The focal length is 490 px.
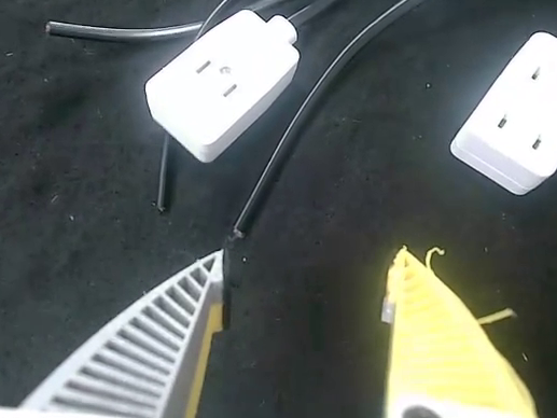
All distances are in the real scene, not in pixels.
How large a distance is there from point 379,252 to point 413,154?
1.43 inches

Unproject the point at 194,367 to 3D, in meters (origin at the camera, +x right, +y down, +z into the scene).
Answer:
(-0.017, 0.031, 0.098)

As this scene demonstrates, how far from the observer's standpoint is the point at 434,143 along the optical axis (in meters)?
0.170

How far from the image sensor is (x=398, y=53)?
17.9 cm

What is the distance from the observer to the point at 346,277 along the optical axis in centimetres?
16.2

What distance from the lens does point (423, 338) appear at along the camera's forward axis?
0.318 ft

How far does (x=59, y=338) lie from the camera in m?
0.166

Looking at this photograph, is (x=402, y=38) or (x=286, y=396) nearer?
(x=286, y=396)

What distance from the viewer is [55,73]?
0.620ft

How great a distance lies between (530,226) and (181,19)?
147 millimetres

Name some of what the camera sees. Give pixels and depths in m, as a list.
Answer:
- two-outlet socket block (531, 110): 0.149 m
- single-outlet socket (222, 83): 0.160 m

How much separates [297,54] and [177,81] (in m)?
0.042

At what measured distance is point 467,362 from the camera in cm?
8.9

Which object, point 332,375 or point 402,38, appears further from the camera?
point 402,38

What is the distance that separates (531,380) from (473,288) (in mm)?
31

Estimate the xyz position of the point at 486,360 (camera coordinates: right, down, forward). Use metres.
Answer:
(0.037, 0.027, 0.089)

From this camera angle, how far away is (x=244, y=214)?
170 millimetres
